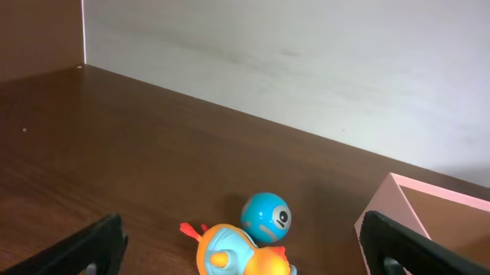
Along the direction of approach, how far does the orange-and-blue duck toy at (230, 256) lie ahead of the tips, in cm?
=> 8.1 centimetres
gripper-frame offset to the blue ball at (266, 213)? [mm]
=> right 22 millimetres; down 121 millimetres; forward 137 millimetres
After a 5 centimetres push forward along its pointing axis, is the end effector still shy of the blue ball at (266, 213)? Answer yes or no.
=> yes
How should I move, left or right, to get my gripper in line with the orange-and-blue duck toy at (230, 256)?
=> left
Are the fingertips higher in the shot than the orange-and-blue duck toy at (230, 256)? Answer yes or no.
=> yes
